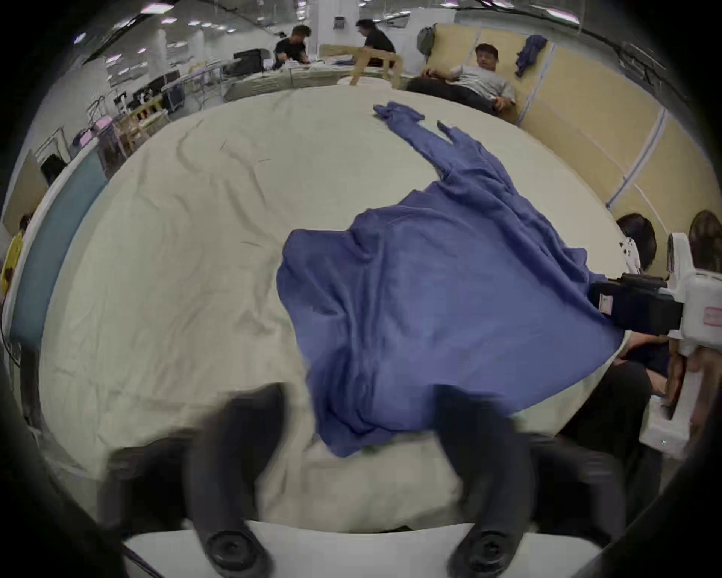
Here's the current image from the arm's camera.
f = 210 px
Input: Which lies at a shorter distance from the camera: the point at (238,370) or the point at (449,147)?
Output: the point at (238,370)
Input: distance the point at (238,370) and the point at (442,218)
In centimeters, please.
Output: 24.5 centimeters
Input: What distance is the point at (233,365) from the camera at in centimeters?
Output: 14.0 centimeters
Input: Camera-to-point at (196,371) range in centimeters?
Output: 13.2 centimeters
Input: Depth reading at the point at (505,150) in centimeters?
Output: 43.2 centimeters
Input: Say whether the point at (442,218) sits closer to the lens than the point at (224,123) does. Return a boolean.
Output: true
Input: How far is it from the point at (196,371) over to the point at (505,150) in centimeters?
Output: 77.5 centimeters
